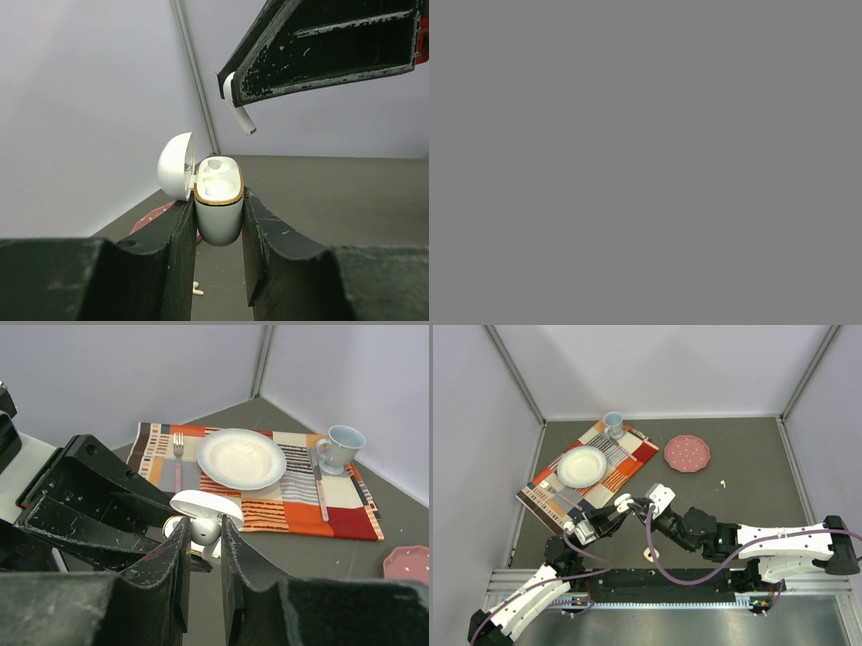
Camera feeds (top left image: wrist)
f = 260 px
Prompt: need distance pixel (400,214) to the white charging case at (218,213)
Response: 50.8 centimeters.

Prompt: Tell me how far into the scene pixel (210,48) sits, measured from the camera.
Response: 92.4 centimeters.

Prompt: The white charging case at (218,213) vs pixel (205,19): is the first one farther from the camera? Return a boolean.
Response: False

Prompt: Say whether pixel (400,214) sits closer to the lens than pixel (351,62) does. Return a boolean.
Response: False

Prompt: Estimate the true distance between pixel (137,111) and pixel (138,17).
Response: 29.2 centimeters.

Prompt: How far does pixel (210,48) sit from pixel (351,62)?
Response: 88.3 centimeters.

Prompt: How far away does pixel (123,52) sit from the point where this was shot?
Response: 77.0 centimeters.

